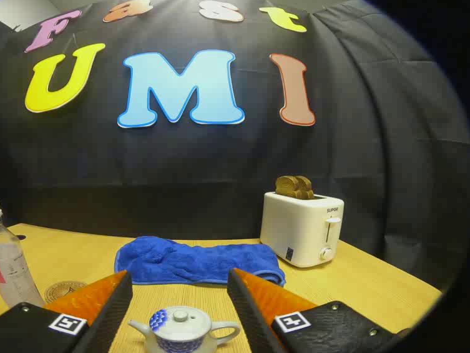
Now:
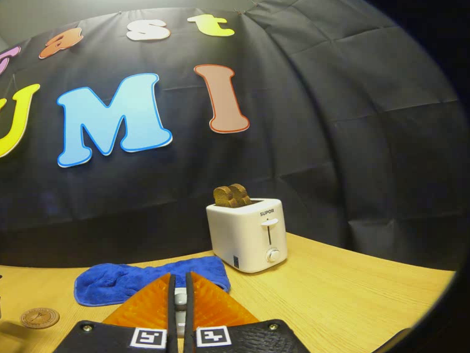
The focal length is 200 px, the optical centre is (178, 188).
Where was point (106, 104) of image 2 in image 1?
[178, 72]
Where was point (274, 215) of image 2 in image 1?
[337, 214]
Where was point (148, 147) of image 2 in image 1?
[218, 122]
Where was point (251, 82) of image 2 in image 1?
[319, 80]
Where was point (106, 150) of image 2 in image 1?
[173, 117]
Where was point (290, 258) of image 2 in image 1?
[334, 260]
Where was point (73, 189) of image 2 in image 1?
[128, 152]
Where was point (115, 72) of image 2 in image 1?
[188, 44]
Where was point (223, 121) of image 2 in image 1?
[293, 112]
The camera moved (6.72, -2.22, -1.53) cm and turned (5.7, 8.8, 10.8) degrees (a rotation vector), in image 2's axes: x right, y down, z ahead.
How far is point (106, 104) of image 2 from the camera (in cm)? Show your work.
Same point in image 1: (178, 72)
Lens distortion: too large to triangulate
Estimated depth: about 48.1 cm
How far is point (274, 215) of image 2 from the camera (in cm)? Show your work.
Same point in image 1: (337, 214)
Lens distortion: too large to triangulate
Estimated depth: about 29.8 cm
